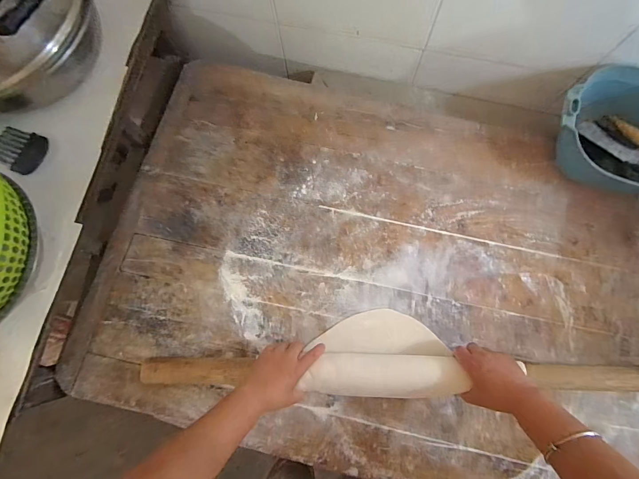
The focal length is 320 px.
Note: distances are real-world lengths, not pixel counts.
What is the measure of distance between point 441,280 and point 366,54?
536mm

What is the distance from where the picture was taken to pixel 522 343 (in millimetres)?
617

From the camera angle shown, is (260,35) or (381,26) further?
(260,35)

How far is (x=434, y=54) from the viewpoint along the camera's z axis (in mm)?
708

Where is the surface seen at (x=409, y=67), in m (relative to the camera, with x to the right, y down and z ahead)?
(0.210, -0.401, 0.746)

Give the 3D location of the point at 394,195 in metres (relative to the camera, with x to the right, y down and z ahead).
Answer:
(0.160, -0.094, 0.685)

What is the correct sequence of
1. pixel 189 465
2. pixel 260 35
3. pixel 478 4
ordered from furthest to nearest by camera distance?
pixel 260 35 > pixel 478 4 > pixel 189 465

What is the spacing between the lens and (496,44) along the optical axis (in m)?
0.67

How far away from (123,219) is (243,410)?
1.553 feet

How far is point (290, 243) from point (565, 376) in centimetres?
54.8

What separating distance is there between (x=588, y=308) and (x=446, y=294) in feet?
0.90

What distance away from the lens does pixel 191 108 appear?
73.6 cm

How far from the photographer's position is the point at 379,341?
610mm

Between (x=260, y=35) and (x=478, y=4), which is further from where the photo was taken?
(x=260, y=35)

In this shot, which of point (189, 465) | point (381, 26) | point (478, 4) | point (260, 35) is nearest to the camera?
point (189, 465)

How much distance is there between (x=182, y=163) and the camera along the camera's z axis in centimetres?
69.1

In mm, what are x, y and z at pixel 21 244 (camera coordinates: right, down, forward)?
(-414, 6, 446)

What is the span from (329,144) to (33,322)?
62.4 cm

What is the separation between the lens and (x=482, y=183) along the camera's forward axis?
699 mm

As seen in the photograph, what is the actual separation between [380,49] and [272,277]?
0.56 m

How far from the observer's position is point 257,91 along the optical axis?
2.432ft

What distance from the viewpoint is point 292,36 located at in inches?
29.59

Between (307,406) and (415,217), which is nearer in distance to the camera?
(307,406)
